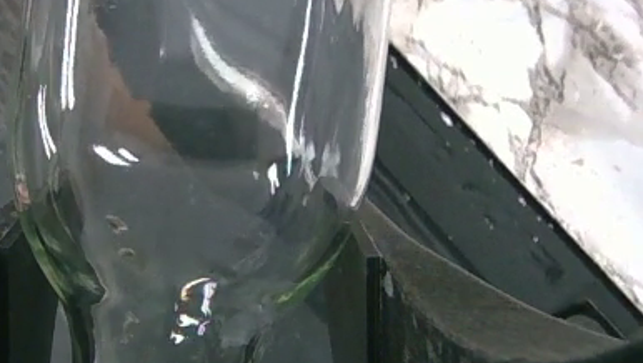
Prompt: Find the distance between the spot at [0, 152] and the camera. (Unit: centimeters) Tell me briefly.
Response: Measured from the camera, the spot at [0, 152] is 44.0cm away.

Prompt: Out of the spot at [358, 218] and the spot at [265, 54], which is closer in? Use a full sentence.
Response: In the comparison between the spot at [358, 218] and the spot at [265, 54], the closer to the camera is the spot at [265, 54].

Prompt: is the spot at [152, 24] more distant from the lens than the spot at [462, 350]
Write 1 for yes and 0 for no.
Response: 1

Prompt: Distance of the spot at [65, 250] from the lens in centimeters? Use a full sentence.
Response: Along the camera's viewing axis, the spot at [65, 250] is 10.4cm out.

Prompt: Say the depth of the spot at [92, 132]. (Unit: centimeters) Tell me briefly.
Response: Measured from the camera, the spot at [92, 132] is 9.7cm away.

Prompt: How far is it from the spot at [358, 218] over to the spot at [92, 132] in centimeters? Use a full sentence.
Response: A string stretched from the spot at [358, 218] to the spot at [92, 132] would measure 4.8cm.

